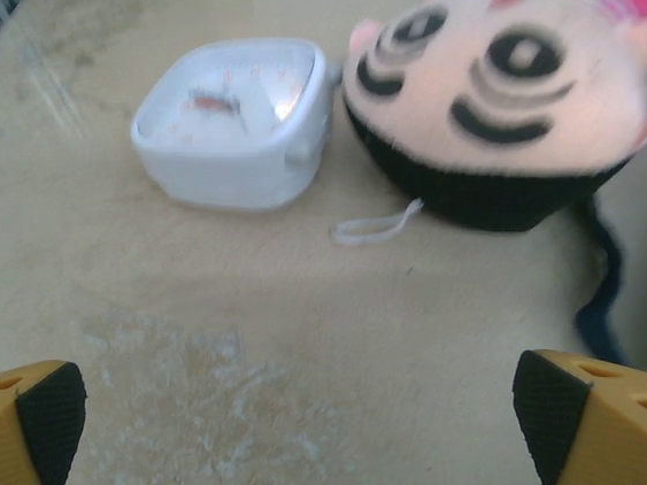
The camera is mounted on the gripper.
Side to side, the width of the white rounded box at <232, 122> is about 9.2 cm.
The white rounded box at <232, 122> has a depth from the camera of 21.5 cm.
